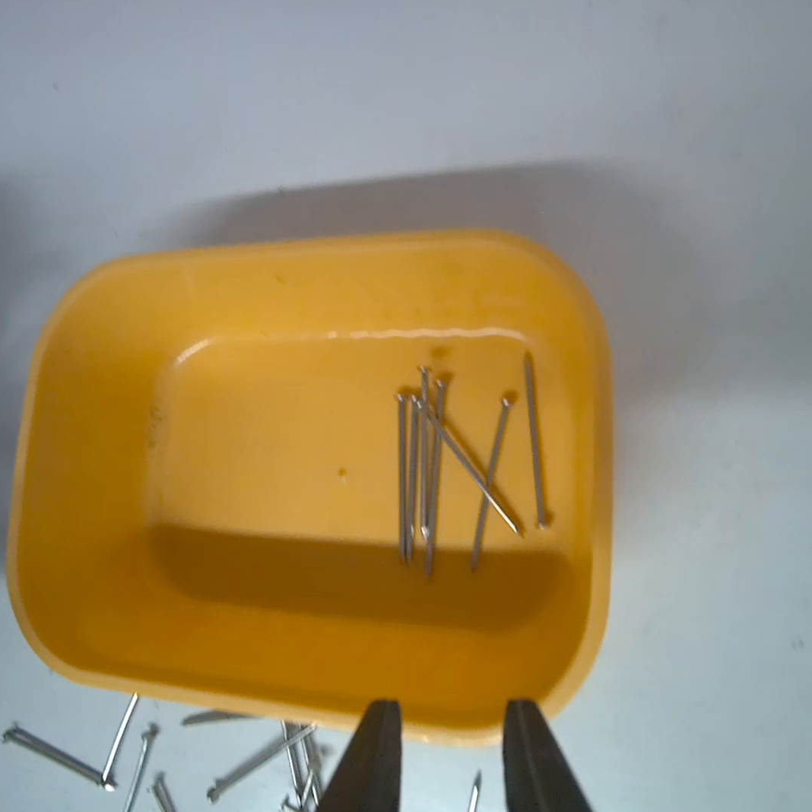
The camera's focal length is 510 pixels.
### Give the straight-line distance between the nail located at (505, 399) and the tool tip.
6.1 inches

